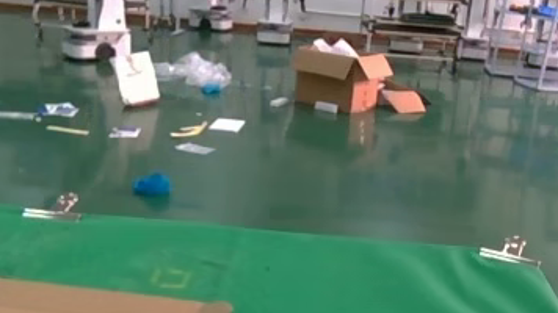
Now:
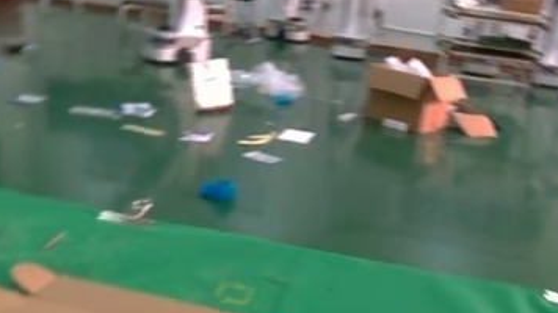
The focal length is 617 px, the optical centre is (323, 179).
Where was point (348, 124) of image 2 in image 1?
[280, 109]
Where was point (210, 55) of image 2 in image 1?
[133, 49]
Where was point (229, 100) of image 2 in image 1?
[156, 94]
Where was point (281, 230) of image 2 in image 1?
[220, 220]
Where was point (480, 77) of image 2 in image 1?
[406, 54]
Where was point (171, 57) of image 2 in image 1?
[92, 53]
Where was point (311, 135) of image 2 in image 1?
[242, 123]
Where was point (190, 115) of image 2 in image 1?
[117, 111]
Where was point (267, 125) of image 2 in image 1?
[197, 117]
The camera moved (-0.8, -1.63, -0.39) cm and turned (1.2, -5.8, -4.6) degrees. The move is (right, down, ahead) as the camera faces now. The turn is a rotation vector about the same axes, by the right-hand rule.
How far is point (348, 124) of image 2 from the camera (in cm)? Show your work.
Same point in image 1: (280, 109)
Lens distortion: small
Corrected for the turn = (280, 109) rotated by (-1.2, 5.8, 4.6) degrees = (348, 121)
Disparity in y = 121 − 124 = -3 px, too small to triangulate
Depth ≈ 433.8 cm
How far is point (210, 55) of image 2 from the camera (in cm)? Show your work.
Same point in image 1: (133, 49)
Lens distortion: small
Corrected for the turn = (133, 49) rotated by (-1.2, 5.8, 4.6) degrees = (210, 54)
Disparity in y = 54 − 55 = -1 px, too small to triangulate
Depth ≈ 558.2 cm
